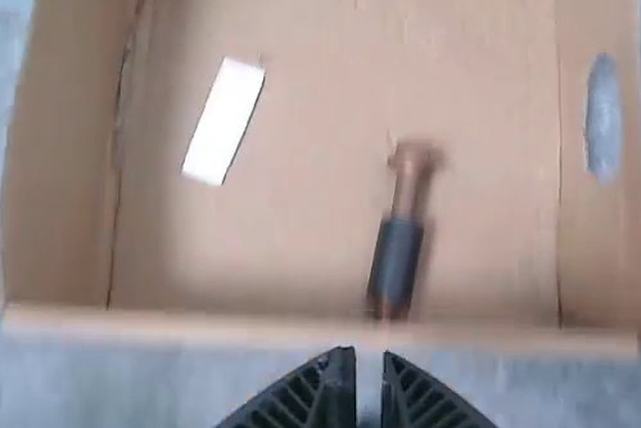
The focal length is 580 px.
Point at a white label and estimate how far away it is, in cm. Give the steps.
Position in the image: (224, 118)
Opposite edges: (201, 180), (246, 63)
Span in the image = √((246 - 201)² + (180 - 63)²) = 125 px
Physical span ≈ 5.4 cm
Depth = focal length · physical span / span in the image = 580 · 5.4 / 125 = 25.1 cm
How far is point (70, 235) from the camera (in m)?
0.200
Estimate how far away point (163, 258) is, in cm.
23.1
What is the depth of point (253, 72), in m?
0.245
